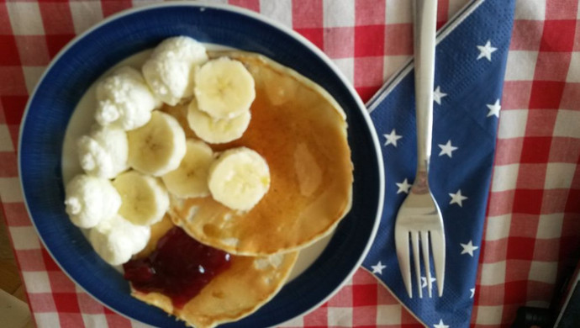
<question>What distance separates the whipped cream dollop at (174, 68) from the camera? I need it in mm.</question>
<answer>532</answer>
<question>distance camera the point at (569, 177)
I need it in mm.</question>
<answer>615</answer>
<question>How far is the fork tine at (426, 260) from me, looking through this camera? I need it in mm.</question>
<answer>606</answer>
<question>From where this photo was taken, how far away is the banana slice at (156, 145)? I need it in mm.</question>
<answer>545</answer>
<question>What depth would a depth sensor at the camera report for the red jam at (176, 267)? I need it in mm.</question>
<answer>587</answer>
